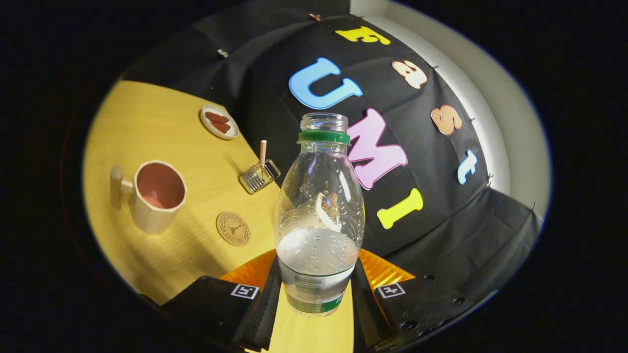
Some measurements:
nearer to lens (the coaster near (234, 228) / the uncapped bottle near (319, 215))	the uncapped bottle
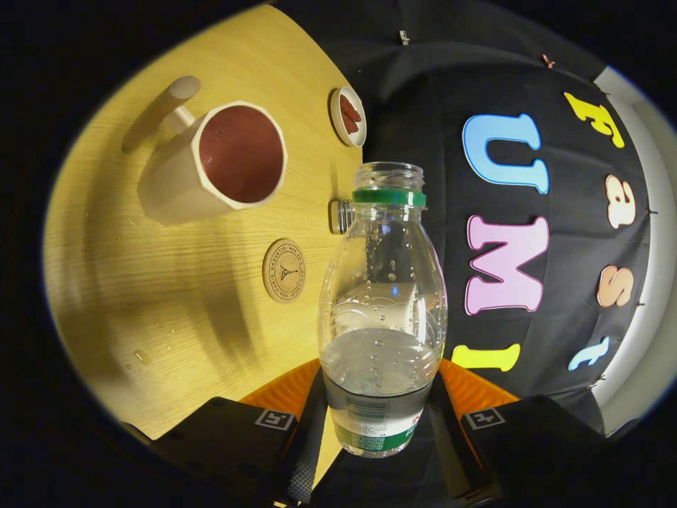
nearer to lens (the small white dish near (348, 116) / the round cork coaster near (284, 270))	the round cork coaster
